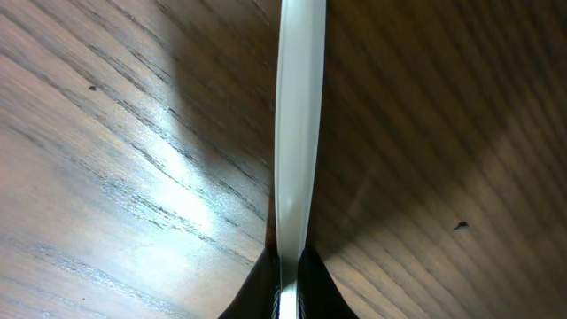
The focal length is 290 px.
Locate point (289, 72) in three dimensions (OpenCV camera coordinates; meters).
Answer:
(0.001, -0.019, 0.064)

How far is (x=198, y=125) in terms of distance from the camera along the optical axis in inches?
2.82

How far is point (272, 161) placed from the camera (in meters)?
0.077

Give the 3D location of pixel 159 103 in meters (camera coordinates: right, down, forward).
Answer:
(-0.030, -0.014, 0.069)

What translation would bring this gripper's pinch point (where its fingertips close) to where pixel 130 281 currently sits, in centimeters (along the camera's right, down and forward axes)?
(-5.5, 1.0, 0.8)

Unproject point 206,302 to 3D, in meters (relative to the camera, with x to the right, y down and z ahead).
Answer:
(-0.030, 0.054, 0.108)

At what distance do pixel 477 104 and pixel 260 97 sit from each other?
0.052 meters

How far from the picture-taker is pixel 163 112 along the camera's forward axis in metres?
0.070

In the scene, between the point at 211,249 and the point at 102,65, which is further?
the point at 211,249

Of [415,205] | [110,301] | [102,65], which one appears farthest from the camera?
[110,301]

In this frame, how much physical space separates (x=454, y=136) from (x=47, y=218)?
0.392 ft

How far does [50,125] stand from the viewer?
72mm

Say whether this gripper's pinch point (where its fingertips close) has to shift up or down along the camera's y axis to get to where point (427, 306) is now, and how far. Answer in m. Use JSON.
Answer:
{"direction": "down", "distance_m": 0.023}

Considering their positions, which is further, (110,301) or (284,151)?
(110,301)

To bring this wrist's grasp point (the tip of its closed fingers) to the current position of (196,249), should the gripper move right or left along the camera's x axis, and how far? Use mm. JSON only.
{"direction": "left", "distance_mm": 28}

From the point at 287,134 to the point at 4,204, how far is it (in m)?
0.087

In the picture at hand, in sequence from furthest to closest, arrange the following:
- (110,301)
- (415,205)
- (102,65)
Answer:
(110,301), (415,205), (102,65)

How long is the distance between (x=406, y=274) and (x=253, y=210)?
0.196 ft

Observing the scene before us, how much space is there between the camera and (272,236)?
0.091 m

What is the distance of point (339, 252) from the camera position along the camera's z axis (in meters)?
0.095

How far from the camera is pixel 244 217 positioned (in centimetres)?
8.7

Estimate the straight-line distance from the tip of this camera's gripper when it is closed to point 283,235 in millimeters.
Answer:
13

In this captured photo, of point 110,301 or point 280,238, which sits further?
point 110,301

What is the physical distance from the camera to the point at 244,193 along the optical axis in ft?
0.270

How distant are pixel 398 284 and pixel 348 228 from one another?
35 mm

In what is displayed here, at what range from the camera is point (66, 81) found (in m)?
0.066
